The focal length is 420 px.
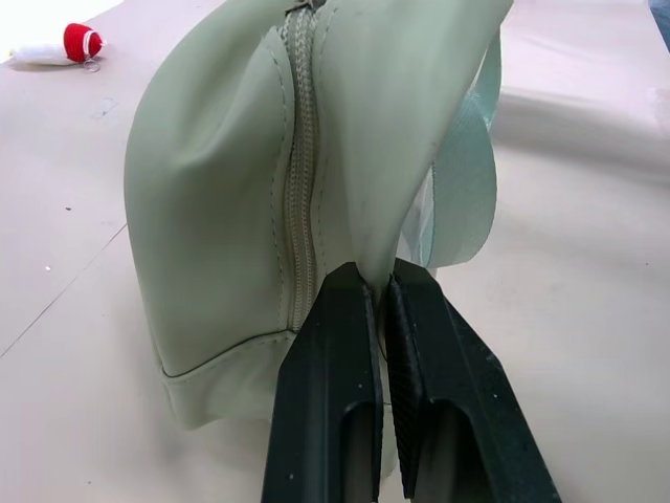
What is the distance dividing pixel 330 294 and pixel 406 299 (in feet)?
0.04

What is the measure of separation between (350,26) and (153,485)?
19.4cm

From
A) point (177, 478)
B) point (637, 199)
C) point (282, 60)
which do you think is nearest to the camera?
point (282, 60)

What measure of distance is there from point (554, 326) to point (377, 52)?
0.599 feet

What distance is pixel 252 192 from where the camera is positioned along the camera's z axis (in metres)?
0.10

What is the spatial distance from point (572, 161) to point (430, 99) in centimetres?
27.9

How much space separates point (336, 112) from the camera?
89 millimetres

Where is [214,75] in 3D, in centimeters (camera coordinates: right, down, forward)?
(-2.8, -4.1, 9.5)

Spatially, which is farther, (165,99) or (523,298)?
(523,298)

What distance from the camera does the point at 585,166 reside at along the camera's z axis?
0.971 feet

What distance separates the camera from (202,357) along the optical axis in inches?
4.87

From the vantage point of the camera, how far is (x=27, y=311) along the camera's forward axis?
0.25m

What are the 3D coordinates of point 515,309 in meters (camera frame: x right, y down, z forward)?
(0.096, 0.031, 0.219)

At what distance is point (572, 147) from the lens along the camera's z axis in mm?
312

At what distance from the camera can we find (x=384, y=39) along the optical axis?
0.261 feet

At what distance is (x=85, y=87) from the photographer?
45.9 cm

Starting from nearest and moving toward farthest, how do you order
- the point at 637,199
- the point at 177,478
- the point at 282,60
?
the point at 282,60 → the point at 177,478 → the point at 637,199

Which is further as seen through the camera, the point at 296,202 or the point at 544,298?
the point at 544,298

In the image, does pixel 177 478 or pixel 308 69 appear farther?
pixel 177 478

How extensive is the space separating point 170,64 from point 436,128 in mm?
68

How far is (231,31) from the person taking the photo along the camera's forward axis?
0.310ft

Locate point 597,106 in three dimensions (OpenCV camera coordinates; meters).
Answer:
(0.223, -0.124, 0.348)
